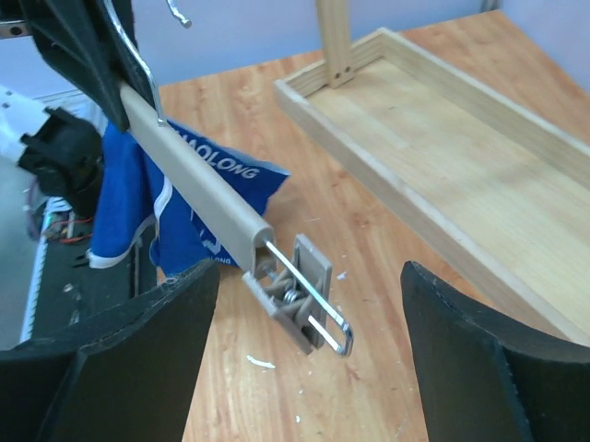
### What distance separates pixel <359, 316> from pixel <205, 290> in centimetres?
34.3

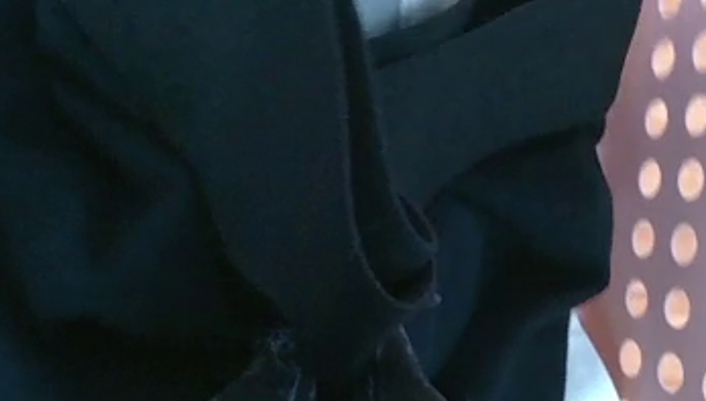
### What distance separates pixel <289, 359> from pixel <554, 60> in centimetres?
11.0

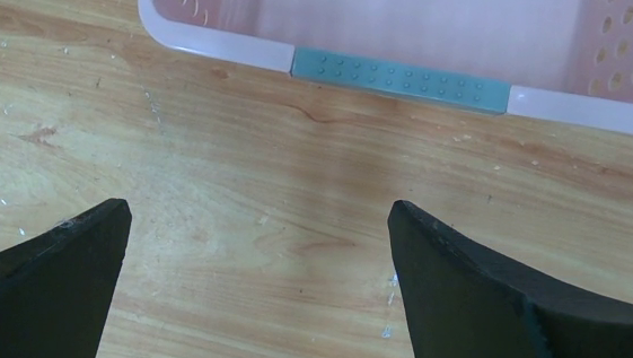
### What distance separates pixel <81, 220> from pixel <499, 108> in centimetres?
14.2

